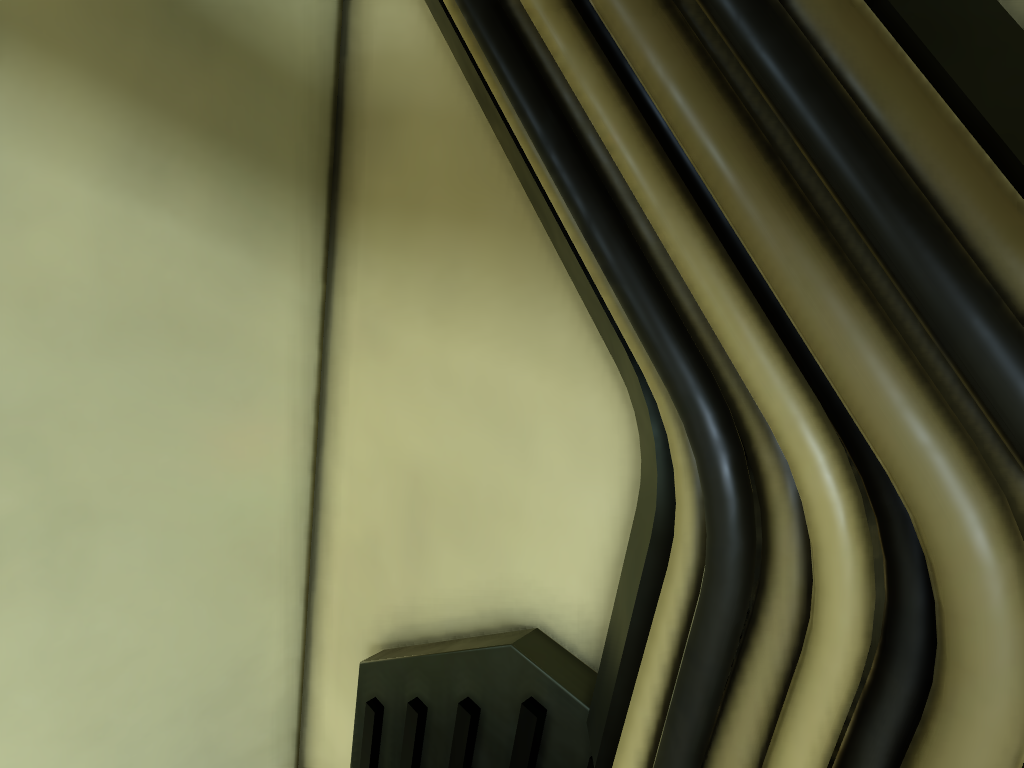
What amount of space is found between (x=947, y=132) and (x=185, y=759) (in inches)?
31.11

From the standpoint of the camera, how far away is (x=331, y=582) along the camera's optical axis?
24.75 inches

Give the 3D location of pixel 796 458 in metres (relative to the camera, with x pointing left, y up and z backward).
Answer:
(-0.100, -0.026, -0.205)

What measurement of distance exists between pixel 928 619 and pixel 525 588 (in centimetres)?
27.3

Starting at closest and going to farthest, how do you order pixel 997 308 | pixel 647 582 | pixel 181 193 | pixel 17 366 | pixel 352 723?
pixel 997 308, pixel 647 582, pixel 17 366, pixel 181 193, pixel 352 723

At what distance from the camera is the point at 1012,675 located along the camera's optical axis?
0.169 m

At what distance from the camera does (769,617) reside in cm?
22.8

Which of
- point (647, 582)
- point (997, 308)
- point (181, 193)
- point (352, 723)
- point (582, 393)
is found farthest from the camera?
point (352, 723)

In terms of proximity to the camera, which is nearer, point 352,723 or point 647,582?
point 647,582

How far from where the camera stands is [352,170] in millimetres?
520

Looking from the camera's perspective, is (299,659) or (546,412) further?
(299,659)

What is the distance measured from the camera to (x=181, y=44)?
42.2 cm

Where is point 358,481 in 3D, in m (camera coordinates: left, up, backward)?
(0.150, -0.095, -0.569)

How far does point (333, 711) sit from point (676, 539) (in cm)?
57.1

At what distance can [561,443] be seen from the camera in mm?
387

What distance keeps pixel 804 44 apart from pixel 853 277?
80 millimetres

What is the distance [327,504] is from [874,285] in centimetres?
55.0

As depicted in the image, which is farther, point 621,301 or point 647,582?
point 647,582

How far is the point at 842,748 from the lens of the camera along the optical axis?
0.222 m

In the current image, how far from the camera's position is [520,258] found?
1.295 feet

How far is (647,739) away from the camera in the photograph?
0.901ft

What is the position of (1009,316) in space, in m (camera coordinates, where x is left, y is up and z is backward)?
(-0.143, 0.019, -0.167)

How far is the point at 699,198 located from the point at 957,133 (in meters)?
0.083
